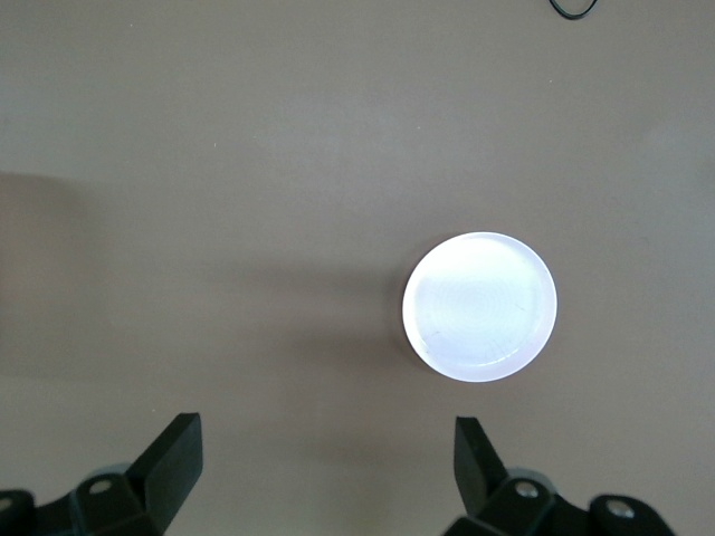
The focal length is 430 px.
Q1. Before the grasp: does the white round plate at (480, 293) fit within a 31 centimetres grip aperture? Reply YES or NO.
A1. YES

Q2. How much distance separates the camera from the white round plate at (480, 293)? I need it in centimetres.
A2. The white round plate at (480, 293) sits about 52.6 centimetres away.

